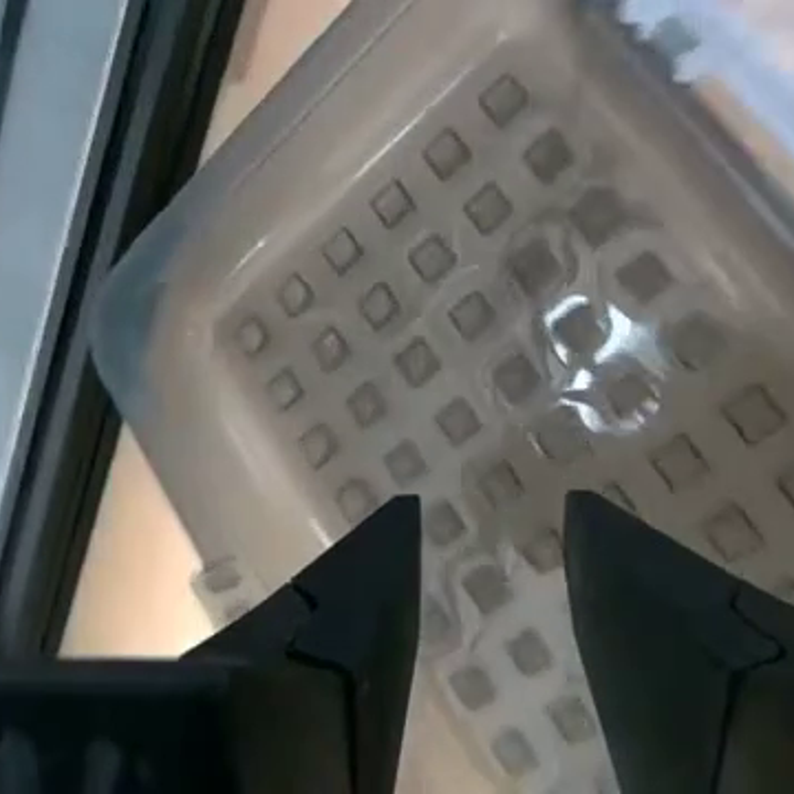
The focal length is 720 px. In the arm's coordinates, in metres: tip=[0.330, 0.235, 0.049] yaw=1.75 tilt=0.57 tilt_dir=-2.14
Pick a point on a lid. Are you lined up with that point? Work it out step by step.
Lid: pixel (384, 420)
Where the gripper would land: (576, 499)
Gap right in the image ~ -0.046 m
Gap up in the image ~ 0.016 m
Image right, in the arm's axes = (cos(yaw), sin(yaw)) = (cos(1.75), sin(1.75)) = (-0.178, 0.984)
Image up, in the arm's axes = (-sin(yaw), cos(yaw)) = (-0.984, -0.178)
Move = gap right * image right + gap up * image up = -0.046 * (-0.178, 0.984) + 0.016 * (-0.984, -0.178) = (-0.008, -0.048) m
New position = tip + move = (0.330, 0.235) + (-0.008, -0.048) = (0.322, 0.187) m
Length of the move = sqrt((-0.008)**2 + (-0.048)**2) = 0.049 m
Lined up (within 0.02 m)? 0.049 >= 0.02, so no
